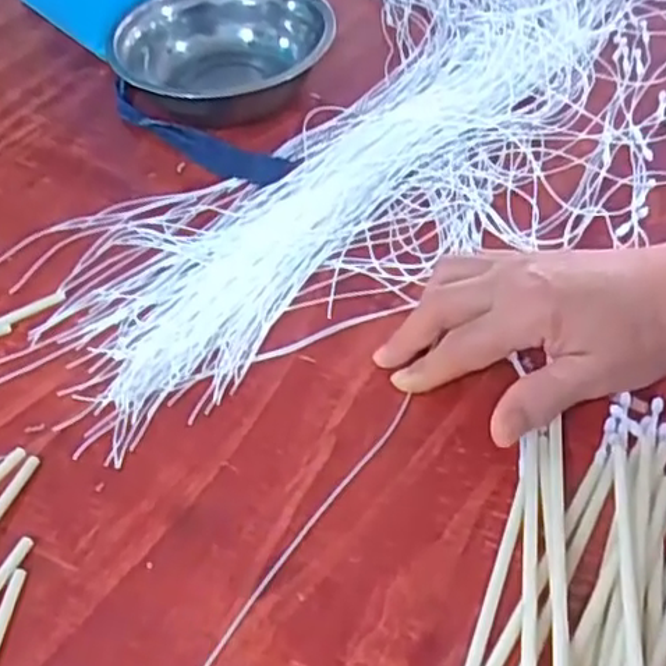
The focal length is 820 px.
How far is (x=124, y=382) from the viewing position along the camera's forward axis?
1.394ft

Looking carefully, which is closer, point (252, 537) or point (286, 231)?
point (252, 537)

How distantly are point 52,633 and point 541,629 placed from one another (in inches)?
8.17

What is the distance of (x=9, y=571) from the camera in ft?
1.204

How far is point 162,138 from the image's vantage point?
0.578 metres

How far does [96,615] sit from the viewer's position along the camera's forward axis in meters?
0.358

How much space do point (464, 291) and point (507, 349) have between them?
36 mm

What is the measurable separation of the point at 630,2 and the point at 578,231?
272 millimetres

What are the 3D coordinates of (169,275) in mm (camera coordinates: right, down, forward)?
(-97, -34, 480)

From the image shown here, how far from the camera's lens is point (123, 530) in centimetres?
38.7

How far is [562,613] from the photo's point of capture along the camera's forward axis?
34.7 cm

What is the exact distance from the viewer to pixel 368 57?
625 mm

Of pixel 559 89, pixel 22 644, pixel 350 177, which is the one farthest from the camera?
pixel 559 89

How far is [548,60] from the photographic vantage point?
588mm

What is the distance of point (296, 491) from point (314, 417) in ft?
0.144

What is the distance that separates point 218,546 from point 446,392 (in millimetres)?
136

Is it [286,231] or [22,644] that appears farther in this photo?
[286,231]

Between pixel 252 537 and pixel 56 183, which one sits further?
pixel 56 183

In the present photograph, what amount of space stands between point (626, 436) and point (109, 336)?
0.906 ft

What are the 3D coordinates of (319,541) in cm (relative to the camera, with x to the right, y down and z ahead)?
(-0.6, 9.6, 37.8)

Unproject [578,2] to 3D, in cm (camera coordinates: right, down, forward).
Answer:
(19.4, -26.1, 64.1)

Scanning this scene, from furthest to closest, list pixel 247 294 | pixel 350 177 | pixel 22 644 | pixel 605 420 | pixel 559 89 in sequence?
pixel 559 89, pixel 350 177, pixel 247 294, pixel 605 420, pixel 22 644

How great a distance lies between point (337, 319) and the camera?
0.458 metres
